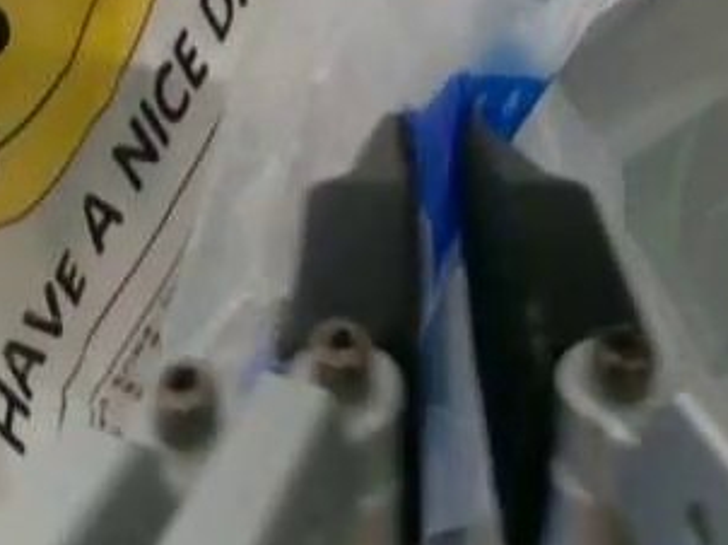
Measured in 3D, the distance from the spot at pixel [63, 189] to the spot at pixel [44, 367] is 6.2 cm.
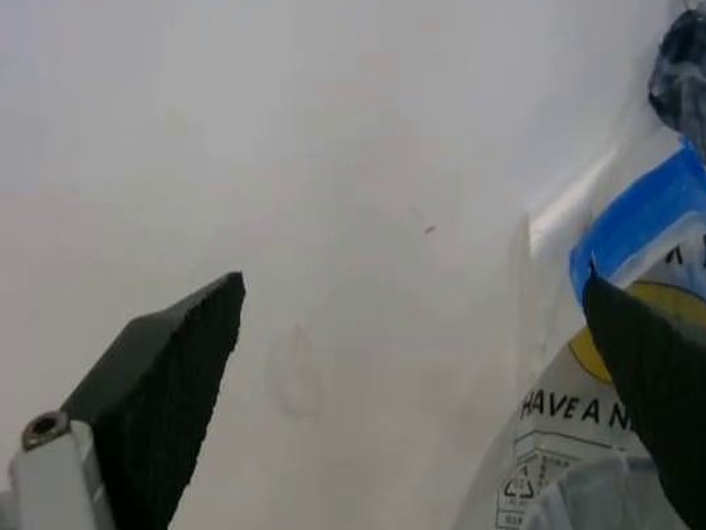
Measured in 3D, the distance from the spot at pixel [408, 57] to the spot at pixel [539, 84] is 13.2 cm.
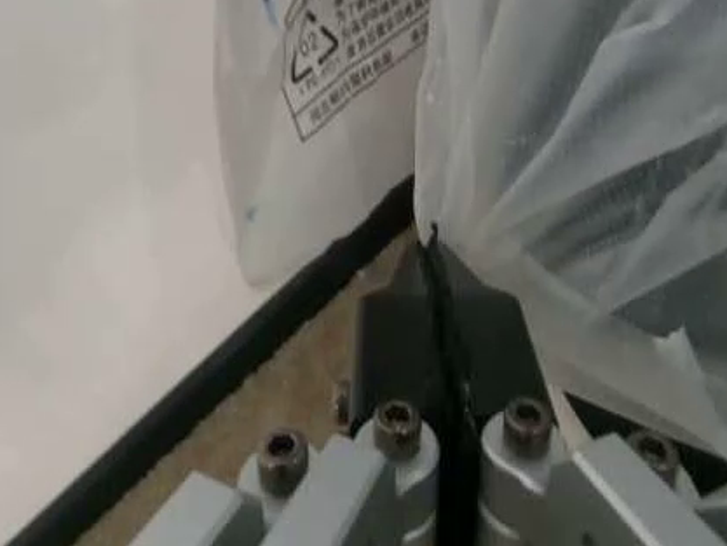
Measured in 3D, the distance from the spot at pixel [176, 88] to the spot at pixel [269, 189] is 7.1 cm.
